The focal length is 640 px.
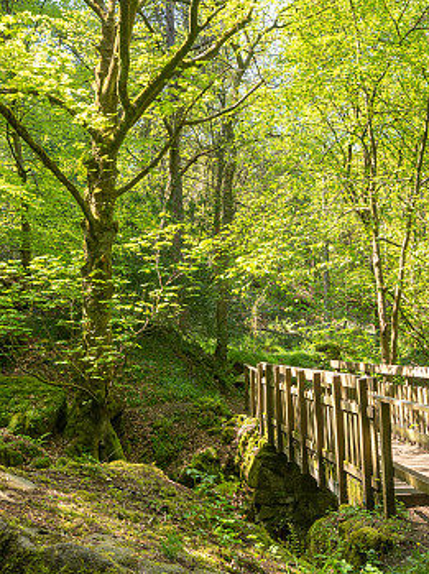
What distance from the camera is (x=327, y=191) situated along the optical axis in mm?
12692

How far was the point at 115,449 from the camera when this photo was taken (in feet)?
30.8

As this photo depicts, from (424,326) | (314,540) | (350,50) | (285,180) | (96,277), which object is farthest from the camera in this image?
(285,180)

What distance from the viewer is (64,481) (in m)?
5.30

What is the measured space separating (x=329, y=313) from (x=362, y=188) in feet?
32.9

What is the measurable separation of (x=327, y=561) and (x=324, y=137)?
8.46m

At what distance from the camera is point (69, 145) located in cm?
1359

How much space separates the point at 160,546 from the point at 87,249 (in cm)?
565

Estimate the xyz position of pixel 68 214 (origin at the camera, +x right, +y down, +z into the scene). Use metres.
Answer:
(-2.67, -1.39, 11.99)

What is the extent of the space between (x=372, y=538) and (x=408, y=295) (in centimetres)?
678

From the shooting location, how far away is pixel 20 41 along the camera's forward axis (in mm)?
7595

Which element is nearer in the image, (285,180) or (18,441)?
(18,441)

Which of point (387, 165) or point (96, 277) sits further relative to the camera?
point (387, 165)

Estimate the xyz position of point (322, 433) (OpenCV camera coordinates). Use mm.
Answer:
(1327, 1711, 8014)

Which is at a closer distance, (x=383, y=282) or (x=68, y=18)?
(x=383, y=282)

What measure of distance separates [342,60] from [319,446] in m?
6.21

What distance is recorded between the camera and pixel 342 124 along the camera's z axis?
11.0 m

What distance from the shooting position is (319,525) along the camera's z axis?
23.7 ft

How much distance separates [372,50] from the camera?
993 cm

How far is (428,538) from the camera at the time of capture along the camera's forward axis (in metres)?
6.03

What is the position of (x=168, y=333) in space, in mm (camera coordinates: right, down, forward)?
(-1123, 1066, 16702)

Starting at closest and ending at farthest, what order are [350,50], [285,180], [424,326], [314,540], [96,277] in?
[314,540] < [96,277] < [350,50] < [424,326] < [285,180]

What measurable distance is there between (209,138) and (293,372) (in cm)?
1340
